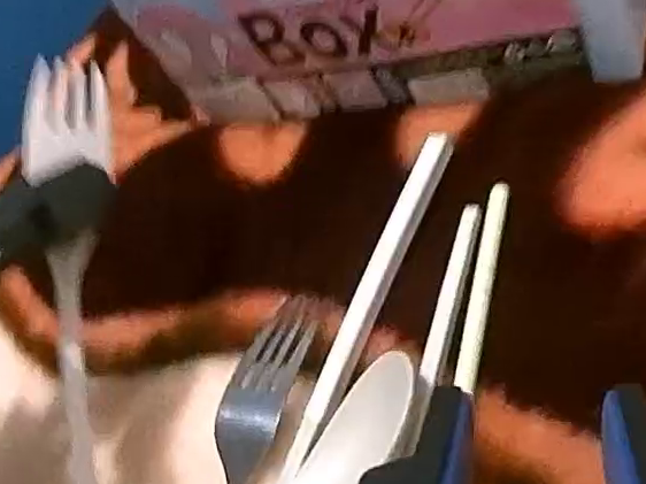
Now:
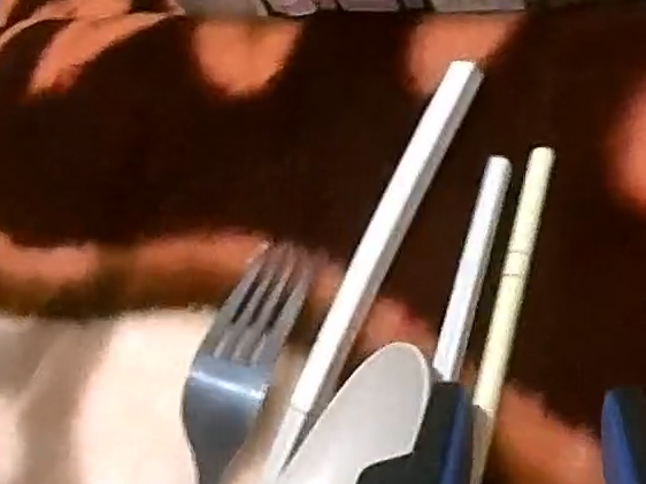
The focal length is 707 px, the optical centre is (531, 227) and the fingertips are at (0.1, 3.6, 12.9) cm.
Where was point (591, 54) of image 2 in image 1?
[544, 123]
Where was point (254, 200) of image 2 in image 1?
[273, 265]
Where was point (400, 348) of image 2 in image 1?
[390, 362]
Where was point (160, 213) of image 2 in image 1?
[194, 282]
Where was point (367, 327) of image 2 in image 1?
[365, 353]
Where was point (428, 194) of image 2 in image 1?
[412, 243]
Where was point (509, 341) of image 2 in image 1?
[479, 347]
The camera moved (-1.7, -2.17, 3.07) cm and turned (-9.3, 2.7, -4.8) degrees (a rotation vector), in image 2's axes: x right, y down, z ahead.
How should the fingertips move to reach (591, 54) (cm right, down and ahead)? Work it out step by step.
Same point in image 1: (544, 123)
Lens distortion: small
Corrected for the turn = (544, 123) rotated by (9.3, -2.7, 4.8) degrees = (524, 2)
Parallax in x = 524 - 591 = -67 px
Pixels from centre = 524 - 531 = -7 px
Depth = (focal length * move right - pixels from centre * move ahead) / parallax = (707 * (-1.7) - (-7) * 3.07) / (-67) = (-1201.9 - (-21.49)) / (-67) = -1180.41 / (-67) = 17.6 cm
Right of the camera = (x - centre x) * depth / focal length = (591 - 531) * 17.6 / 707 = 1.5 cm
Down from the camera = (y - centre y) * depth / focal length = (54 - 227) * 17.6 / 707 = -4.3 cm
Offset = (right, down, depth) - fingertips = (1.5, -4.3, 17.6) - (0.1, 3.6, 12.9) = (1.4, -7.9, 4.7) cm
Between the fingers? no
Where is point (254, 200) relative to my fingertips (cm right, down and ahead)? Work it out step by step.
Same point in image 1: (273, 265)
Lens distortion: large, but it mostly cancels out here
Corrected for the turn = (273, 265) rotated by (9.3, -2.7, 4.8) degrees = (235, 126)
Parallax in y = 126 - 200 = -74 px
Pixels from centre = 126 - 227 = -101 px
Depth = (focal length * move down - pixels from centre * move ahead) / parallax = (707 * (-2.17) - (-101) * 3.07) / (-74) = (-1534.19 - (-310.07)) / (-74) = -1224.12 / (-74) = 16.5 cm
Right of the camera ~ -6.8 cm
Down from the camera ~ -0.7 cm
Offset = (right, down, depth) - fingertips = (-6.8, -0.7, 16.5) - (0.1, 3.6, 12.9) = (-6.9, -4.3, 3.6) cm
Between the fingers? no
